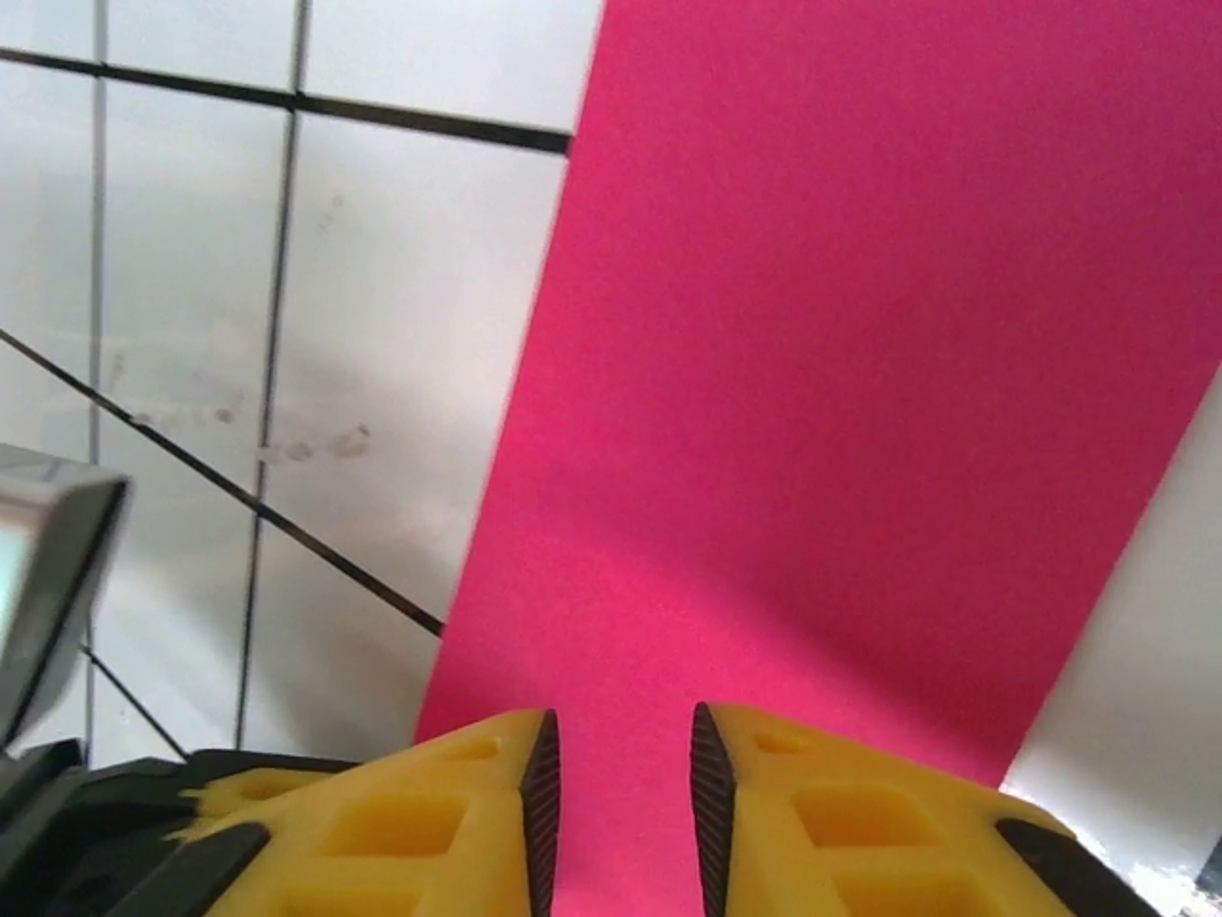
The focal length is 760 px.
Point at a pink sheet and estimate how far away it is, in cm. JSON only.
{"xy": [875, 342], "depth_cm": 10.3}
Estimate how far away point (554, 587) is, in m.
0.142
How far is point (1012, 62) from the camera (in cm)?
9.0
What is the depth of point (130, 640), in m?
0.257
